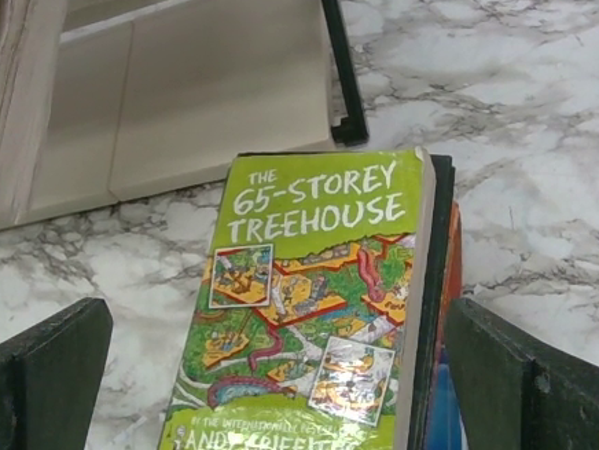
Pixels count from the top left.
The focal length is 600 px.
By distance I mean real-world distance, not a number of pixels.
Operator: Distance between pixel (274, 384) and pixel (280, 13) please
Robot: They're about 434 mm apart.
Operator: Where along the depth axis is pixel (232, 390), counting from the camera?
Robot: The depth is 323 mm.
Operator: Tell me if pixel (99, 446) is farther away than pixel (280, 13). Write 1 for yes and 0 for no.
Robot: 0
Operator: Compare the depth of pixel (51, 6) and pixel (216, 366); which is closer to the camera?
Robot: Pixel (51, 6), it seems.
